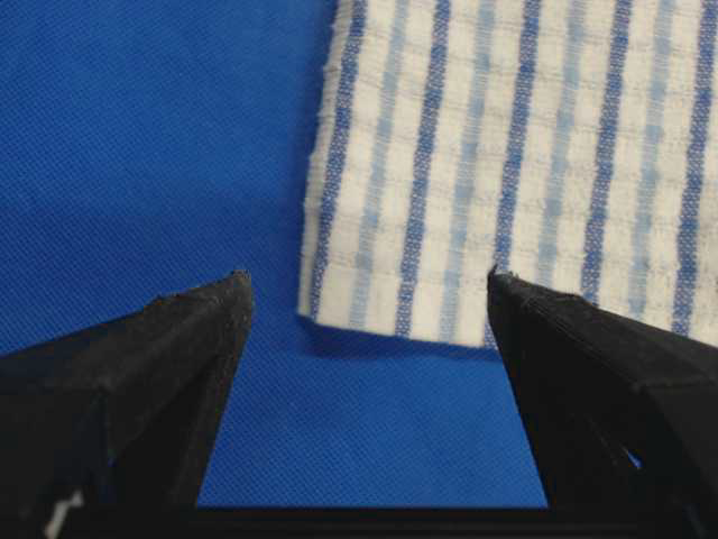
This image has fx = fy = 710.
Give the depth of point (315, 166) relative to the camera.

Approx. 7.9 inches

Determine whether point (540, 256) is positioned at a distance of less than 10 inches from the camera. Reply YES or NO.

YES

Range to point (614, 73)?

Approx. 8.4 inches

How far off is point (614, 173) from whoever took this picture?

Approx. 8.2 inches

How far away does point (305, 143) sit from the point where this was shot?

Approx. 8.1 inches

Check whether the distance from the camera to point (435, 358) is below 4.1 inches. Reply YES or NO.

NO

